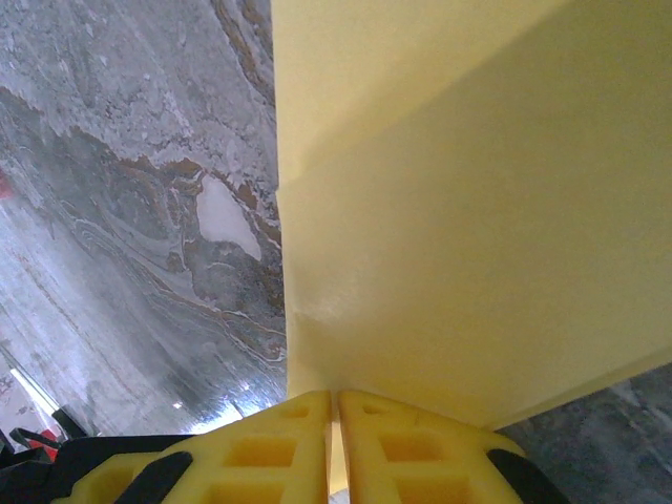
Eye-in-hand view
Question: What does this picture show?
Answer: A yellow gripper is positioned over a folded yellow sheet lying on a grey, marble-patterned surface.

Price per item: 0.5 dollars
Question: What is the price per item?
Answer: The price per item is 0.5 dollars.

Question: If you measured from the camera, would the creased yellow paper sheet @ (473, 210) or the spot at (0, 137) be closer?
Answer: the creased yellow paper sheet @ (473, 210)

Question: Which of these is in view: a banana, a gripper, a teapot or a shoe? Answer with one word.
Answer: Gripper

